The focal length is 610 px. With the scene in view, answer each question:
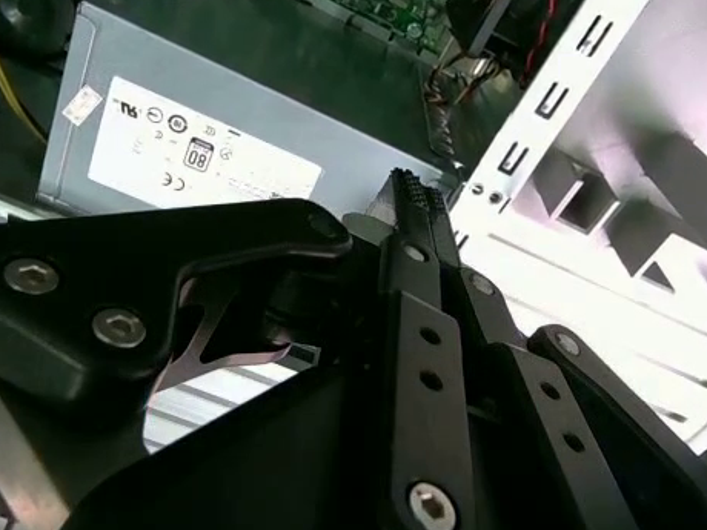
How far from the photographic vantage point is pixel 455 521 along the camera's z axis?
64mm

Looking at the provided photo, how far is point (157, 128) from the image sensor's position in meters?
0.215

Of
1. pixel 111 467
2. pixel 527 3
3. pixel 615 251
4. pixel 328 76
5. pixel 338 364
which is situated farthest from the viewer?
pixel 615 251

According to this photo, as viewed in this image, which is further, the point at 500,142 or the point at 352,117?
the point at 352,117

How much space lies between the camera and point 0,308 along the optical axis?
7.0 centimetres

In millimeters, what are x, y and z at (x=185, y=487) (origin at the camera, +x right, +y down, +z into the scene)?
(-17, 23, 63)

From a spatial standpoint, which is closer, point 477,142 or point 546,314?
point 477,142

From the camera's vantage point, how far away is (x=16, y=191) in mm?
232

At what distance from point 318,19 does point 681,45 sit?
20.3 cm

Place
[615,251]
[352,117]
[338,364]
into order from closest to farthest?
[338,364] < [352,117] < [615,251]

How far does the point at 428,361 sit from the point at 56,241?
0.054 metres

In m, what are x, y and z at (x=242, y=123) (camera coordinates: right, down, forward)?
(-0.039, -0.050, 0.212)

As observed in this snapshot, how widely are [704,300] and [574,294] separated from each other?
0.092m

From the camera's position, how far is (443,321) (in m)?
0.100

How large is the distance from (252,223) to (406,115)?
156mm

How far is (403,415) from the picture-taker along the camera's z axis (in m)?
0.075

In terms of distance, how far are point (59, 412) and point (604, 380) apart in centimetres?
8.9

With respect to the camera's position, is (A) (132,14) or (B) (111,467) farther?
(A) (132,14)

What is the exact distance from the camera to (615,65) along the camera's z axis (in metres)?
0.341

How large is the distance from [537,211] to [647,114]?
0.087 metres

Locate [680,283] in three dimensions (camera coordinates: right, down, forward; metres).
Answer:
(0.228, 0.013, 0.419)

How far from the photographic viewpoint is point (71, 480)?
68 mm

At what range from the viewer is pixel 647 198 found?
38.5 cm
